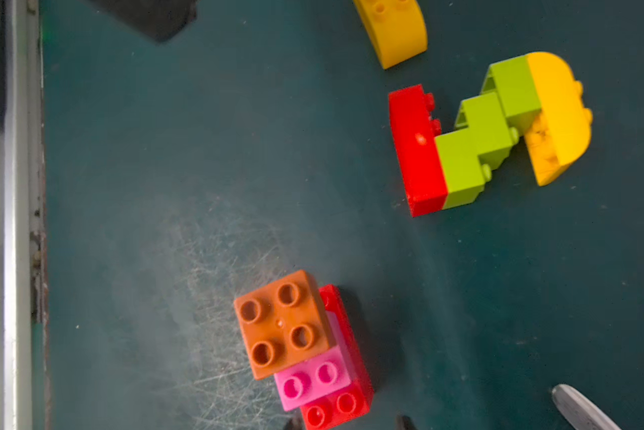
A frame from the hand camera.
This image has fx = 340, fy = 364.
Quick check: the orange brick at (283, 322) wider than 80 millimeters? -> No.
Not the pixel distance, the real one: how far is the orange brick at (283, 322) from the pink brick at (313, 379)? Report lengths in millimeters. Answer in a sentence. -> That's roughly 29 millimeters.
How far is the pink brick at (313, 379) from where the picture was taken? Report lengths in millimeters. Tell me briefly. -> Close to 145 millimeters.
